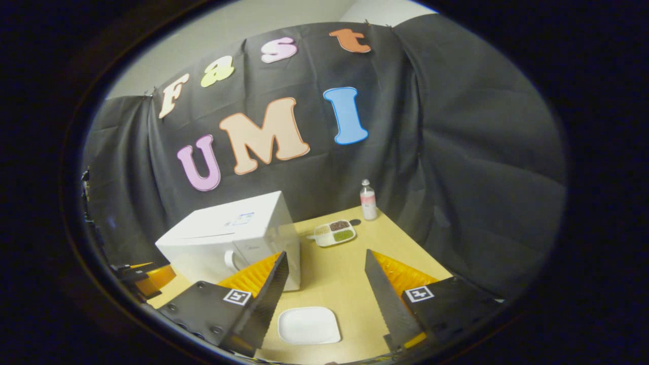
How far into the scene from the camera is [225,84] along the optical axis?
1.713ft

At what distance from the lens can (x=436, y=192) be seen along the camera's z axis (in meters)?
0.717

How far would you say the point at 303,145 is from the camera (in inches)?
26.60

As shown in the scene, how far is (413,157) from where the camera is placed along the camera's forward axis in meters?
0.745

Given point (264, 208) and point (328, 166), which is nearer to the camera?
point (264, 208)

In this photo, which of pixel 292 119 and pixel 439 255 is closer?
pixel 292 119

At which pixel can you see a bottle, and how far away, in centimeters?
[368,199], 61.4 centimeters

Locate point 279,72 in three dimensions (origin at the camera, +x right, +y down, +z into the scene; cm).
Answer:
(-21.3, -59.7, 54.5)

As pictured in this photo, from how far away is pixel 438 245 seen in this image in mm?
746

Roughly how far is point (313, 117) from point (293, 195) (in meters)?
0.411

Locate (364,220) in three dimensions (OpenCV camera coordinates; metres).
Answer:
(0.167, 0.167, 0.662)

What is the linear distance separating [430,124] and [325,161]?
56.7 centimetres

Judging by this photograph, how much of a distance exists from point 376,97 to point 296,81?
37.9cm

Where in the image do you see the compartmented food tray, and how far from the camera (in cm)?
(335, 232), 61.1 cm

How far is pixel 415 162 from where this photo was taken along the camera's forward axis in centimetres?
76.1

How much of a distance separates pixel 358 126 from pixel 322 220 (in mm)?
524

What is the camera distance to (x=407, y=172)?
0.781 meters

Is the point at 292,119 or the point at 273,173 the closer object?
the point at 292,119

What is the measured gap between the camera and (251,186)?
2.322 feet

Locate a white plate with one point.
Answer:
(308, 325)
